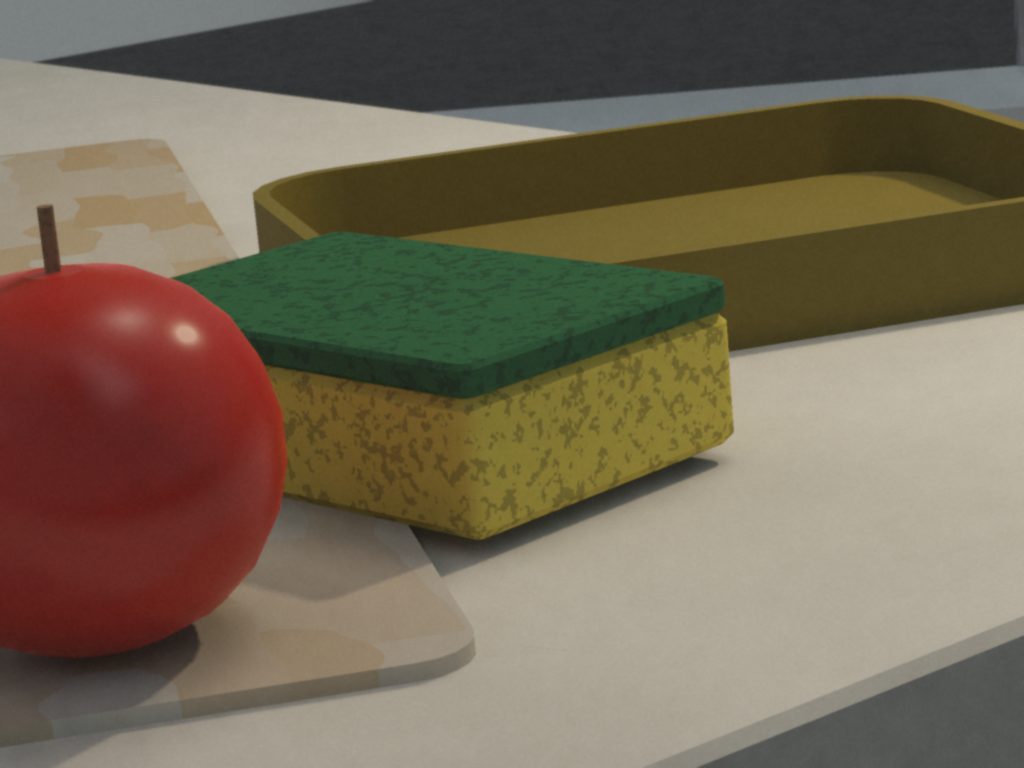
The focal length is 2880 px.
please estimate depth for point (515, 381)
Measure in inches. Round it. around 19 inches
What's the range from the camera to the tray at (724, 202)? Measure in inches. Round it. around 29 inches
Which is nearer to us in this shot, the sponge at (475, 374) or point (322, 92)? the sponge at (475, 374)
